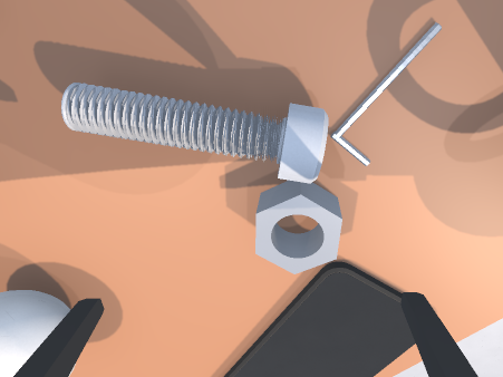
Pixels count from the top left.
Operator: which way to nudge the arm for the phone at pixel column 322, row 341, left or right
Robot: right
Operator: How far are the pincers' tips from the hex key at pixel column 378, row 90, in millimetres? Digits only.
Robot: 96
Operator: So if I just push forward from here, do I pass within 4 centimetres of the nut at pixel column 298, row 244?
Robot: Yes.
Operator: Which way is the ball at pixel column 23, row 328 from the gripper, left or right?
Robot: left
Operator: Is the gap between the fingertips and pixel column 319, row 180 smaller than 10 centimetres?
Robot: Yes.
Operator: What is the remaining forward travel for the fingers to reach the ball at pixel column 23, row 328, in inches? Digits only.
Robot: 1.4
